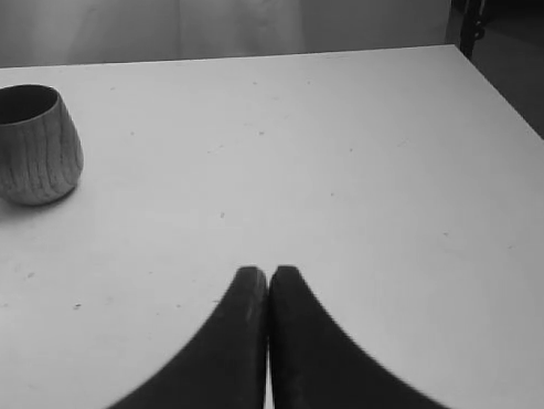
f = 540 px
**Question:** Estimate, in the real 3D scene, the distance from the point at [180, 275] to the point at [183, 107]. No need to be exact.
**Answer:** approximately 25 cm

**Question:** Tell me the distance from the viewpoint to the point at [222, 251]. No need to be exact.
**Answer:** approximately 41 cm

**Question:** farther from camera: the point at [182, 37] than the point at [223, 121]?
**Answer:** yep

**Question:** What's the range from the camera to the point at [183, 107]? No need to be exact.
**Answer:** approximately 58 cm

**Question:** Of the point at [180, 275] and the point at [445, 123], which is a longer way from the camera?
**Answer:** the point at [445, 123]

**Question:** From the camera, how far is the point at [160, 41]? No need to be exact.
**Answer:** approximately 88 cm

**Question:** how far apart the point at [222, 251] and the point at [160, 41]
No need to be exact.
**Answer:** approximately 58 cm

